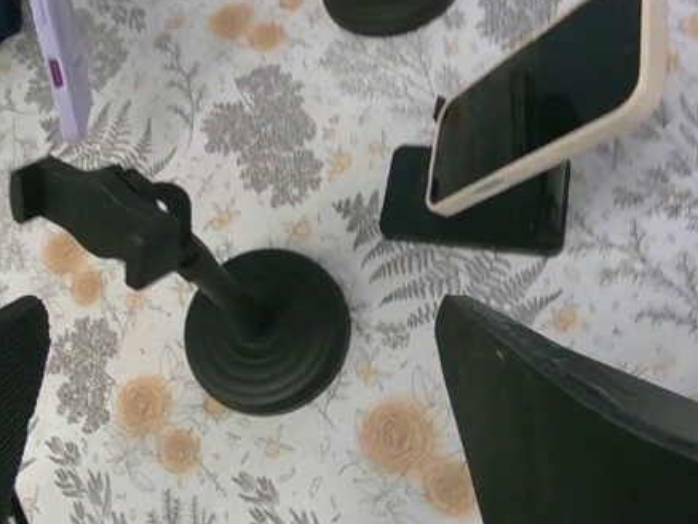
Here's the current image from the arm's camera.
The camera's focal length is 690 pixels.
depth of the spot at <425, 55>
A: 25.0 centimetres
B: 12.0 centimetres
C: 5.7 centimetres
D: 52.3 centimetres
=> D
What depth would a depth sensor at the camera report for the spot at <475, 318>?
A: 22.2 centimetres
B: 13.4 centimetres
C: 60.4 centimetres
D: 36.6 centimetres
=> B
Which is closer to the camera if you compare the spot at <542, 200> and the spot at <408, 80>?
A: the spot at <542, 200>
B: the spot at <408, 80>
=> A
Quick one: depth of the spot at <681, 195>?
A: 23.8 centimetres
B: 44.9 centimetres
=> B
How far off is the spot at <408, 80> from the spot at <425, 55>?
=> 2.5 centimetres
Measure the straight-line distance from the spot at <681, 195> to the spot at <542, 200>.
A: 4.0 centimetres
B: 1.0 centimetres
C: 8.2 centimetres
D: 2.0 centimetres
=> C
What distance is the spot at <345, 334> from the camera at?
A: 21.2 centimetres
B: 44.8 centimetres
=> B
